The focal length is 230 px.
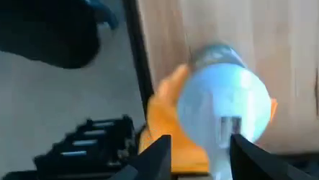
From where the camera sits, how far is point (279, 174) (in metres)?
0.06

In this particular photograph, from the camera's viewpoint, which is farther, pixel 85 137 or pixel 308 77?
pixel 85 137

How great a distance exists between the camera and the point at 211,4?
0.29m

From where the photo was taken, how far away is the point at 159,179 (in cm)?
7.3

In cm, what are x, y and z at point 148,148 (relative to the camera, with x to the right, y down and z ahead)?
(-0.4, 2.2, 8.8)

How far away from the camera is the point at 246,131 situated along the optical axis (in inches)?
5.02

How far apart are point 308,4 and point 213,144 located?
239 mm

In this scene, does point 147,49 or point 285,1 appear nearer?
point 285,1

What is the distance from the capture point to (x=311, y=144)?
12.07 inches

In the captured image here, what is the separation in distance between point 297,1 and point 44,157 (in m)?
0.46

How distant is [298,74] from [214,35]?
12.1 cm

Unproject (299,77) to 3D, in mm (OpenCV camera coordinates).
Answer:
(182, -16, 287)

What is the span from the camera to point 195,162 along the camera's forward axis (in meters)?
0.32

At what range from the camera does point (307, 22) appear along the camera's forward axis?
0.881 ft

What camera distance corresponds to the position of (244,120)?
130 millimetres

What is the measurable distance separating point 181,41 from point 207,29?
0.04 meters

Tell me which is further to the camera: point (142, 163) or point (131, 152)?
point (131, 152)

